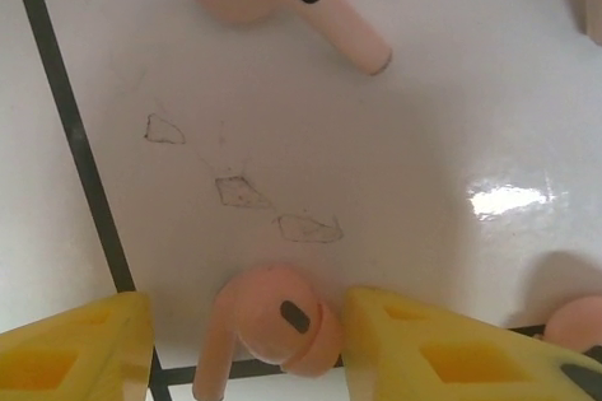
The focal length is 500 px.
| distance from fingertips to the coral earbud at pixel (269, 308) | 1.0cm. |
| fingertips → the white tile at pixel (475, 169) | 4.8cm. |
